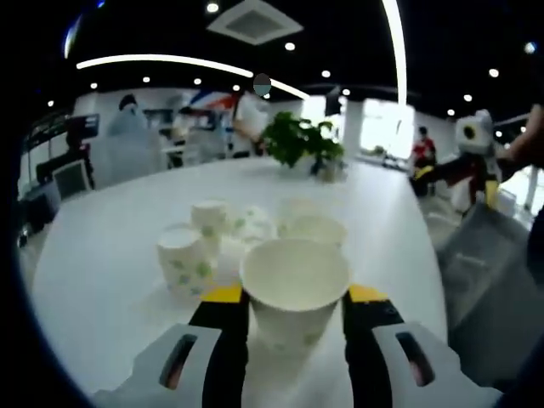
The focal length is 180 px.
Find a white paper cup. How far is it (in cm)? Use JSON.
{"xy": [320, 229], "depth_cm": 22.6}
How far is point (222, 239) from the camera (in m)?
0.199
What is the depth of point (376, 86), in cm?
336.5
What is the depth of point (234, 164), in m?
1.067
